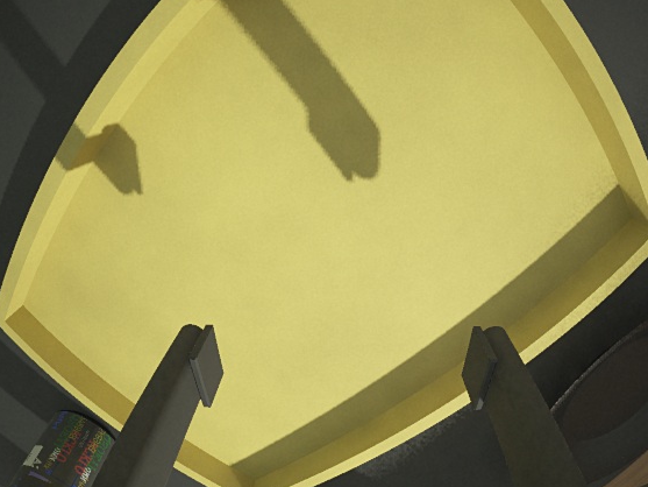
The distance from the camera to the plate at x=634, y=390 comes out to 15.6 centimetres.
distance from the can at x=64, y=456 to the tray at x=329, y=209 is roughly 19.3 centimetres
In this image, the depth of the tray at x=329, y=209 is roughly 12.1 centimetres.
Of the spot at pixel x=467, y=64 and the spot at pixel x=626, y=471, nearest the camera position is the spot at pixel x=467, y=64.
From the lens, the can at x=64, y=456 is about 14.2 centimetres away.
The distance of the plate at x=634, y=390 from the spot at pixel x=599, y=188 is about 14.6 centimetres.
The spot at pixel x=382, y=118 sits 10.9 centimetres from the camera.
